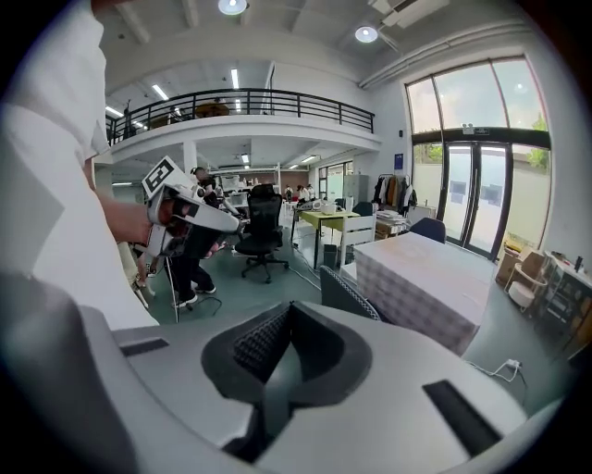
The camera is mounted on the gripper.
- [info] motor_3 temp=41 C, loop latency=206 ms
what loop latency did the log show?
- 206 ms
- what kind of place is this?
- a large indoor workspace with an upper level
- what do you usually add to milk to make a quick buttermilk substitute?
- lemon juice or vinegar
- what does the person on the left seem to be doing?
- holding up a gripper device
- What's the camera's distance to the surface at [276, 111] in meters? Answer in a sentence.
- From where the picture was taken, the surface at [276, 111] is about 2.93 meters away.
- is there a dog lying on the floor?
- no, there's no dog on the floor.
